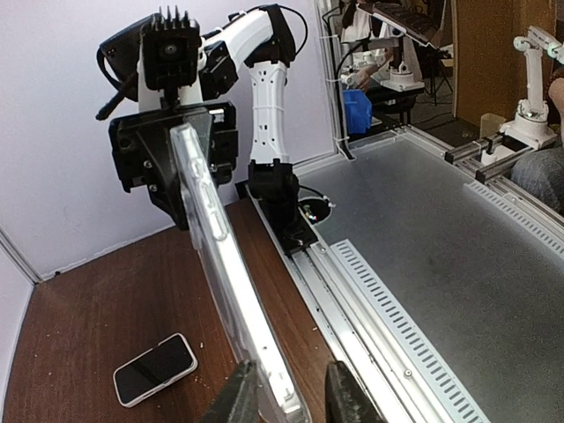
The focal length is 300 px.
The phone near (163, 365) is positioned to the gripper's left.
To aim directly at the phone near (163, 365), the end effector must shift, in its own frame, down.
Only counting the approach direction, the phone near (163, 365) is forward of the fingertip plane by 8.2in.
